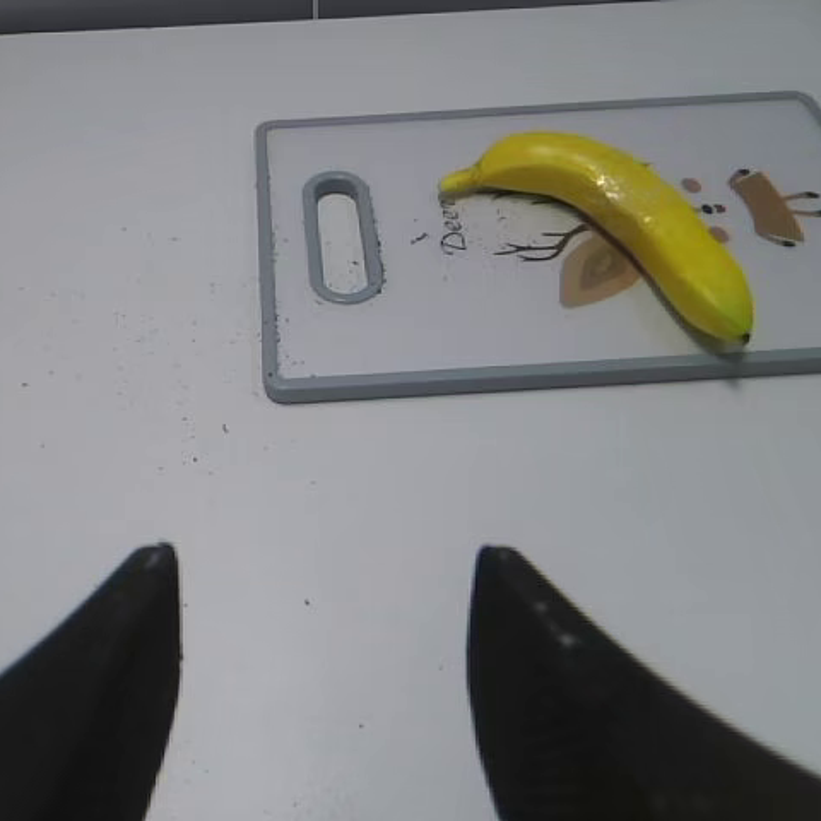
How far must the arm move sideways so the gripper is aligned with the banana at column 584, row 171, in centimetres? right by 14.8 centimeters
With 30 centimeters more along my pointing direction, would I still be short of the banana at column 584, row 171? yes
